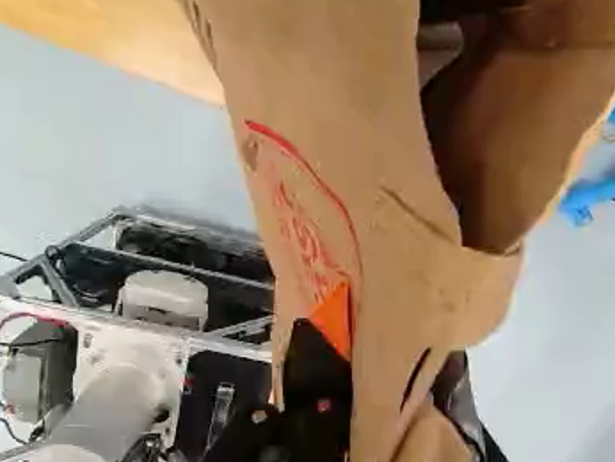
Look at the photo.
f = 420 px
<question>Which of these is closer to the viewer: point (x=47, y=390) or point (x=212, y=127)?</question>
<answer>point (x=47, y=390)</answer>
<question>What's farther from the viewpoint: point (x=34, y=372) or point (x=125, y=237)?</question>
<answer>point (x=125, y=237)</answer>
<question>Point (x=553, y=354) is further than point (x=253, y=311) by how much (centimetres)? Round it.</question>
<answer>approximately 44 cm</answer>
